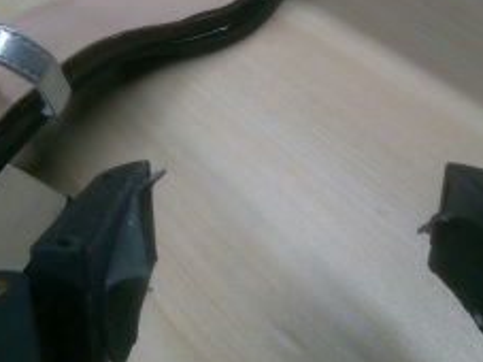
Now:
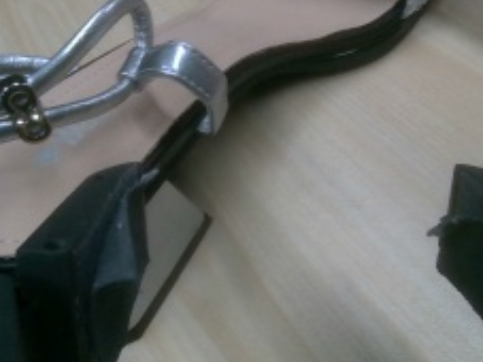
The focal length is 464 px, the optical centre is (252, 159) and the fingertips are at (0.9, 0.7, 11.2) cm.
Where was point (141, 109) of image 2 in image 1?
out of view
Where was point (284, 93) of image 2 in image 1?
[153, 75]
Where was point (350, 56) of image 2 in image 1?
[212, 37]
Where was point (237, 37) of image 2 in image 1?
[97, 21]
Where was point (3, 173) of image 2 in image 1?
out of view
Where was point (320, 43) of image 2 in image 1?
[181, 25]
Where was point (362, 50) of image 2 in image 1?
[226, 30]
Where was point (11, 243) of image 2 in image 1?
out of view
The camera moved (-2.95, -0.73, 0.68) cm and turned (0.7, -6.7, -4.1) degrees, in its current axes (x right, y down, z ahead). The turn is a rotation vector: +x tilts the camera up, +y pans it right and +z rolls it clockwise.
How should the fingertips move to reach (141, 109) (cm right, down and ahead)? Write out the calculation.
Match in image 1: out of view, so can't triangulate
Depth ≈ 13.7 cm
Right of the camera = (x - centre x) × depth / focal length = (141 - 252) × 13.7 / 464 = -3.3 cm
Down from the camera = (y - centre y) × depth / focal length = (109 - 159) × 13.7 / 464 = -1.5 cm
Offset = (right, down, depth) - fingertips = (-3.3, -1.5, 13.7) - (0.9, 0.7, 11.2) = (-4.2, -2.2, 2.5) cm
Would the fingertips close on that exact spot? no
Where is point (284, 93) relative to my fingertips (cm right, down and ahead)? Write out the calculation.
Match in image 1: (153, 75)
Lens distortion: small
Corrected for the turn = (153, 75) rotated by (-0.7, 6.7, 4.1) degrees = (215, 77)
Shift in x = 215 - 284 = -69 px
Pixels from centre = 215 - 252 = -37 px
Depth = (focal length × move right - pixels from centre × move ahead) / shift = (464 × (-2.95) - (-37) × 0.68) / (-69) = (-1368.8 - (-25.16)) / (-69) = -1343.64 / (-69) = 19.5 cm
Right of the camera = (x - centre x) × depth / focal length = (284 - 252) × 19.5 / 464 = 1.3 cm
Down from the camera = (y - centre y) × depth / focal length = (93 - 159) × 19.5 / 464 = -2.8 cm
Offset = (right, down, depth) - fingertips = (1.3, -2.8, 19.5) - (0.9, 0.7, 11.2) = (0.4, -3.5, 8.3) cm
Would the fingertips close on that exact spot? no
